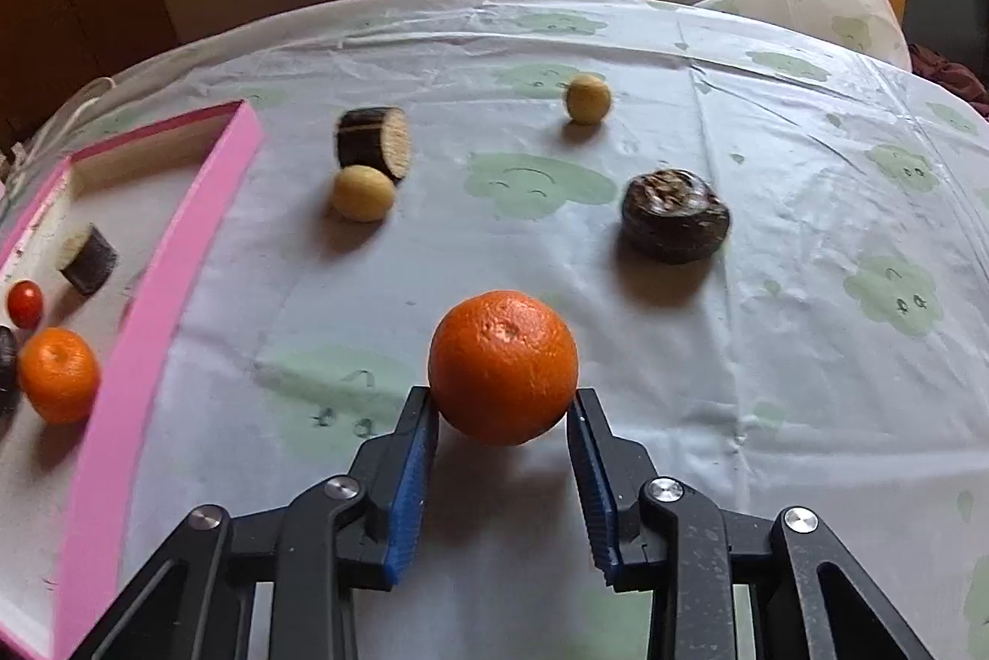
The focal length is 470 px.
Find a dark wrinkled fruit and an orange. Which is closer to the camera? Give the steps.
Dark wrinkled fruit: at (674, 219), depth ≈ 15.6 cm
Orange: at (502, 352), depth ≈ 10.3 cm
Compare the depths: 10.3 < 15.6
Closer to the camera: orange
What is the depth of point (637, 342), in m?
0.150
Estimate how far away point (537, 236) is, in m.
0.185
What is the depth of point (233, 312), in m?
0.170
